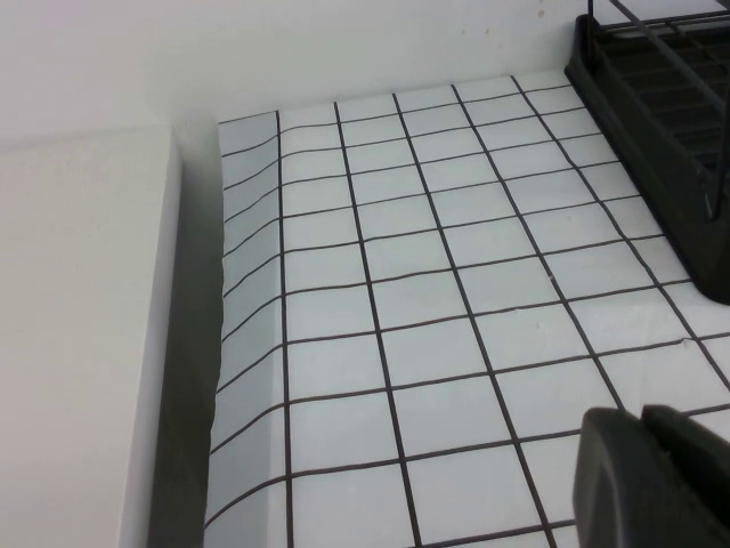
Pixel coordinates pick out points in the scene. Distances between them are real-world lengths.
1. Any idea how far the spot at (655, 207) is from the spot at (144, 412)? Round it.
Approx. 30 centimeters
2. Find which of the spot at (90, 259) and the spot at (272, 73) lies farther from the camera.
The spot at (272, 73)
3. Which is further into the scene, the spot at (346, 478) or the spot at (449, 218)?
The spot at (449, 218)
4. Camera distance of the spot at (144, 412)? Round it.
Approx. 33 centimeters
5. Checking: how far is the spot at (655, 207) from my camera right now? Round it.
Approx. 40 centimeters
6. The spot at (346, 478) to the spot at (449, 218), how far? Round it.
Approx. 19 centimeters
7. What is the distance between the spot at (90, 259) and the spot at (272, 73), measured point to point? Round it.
Approx. 21 centimeters
